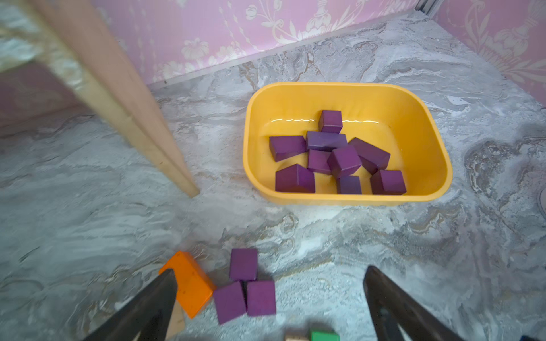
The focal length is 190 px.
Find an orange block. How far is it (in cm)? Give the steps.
Location: (189, 283)
Opposite edges: (170, 259), (206, 307)
Size in pixels = √((206 - 170)² + (307 - 259)²) = 60 px
Real size ≈ 6.1 cm
Distance from the camera = focal length × real size / size in pixels = 190 × 6.1 / 60 = 19.3 cm
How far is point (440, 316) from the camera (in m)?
0.217
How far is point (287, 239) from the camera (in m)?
0.250
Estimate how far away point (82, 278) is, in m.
0.230
